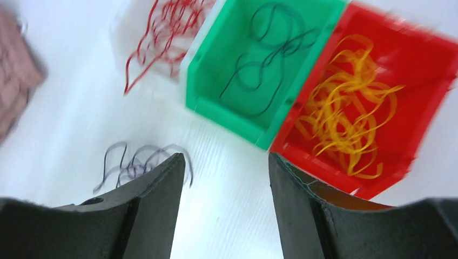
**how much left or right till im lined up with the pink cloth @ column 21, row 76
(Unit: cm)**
32.7 centimetres to the left

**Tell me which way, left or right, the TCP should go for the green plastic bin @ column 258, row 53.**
right

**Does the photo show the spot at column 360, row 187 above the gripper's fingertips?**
no

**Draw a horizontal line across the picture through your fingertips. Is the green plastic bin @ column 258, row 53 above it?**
yes

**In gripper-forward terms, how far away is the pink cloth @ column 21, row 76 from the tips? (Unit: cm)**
21.6 centimetres

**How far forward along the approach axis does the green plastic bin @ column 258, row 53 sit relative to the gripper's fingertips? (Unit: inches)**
8.1 inches

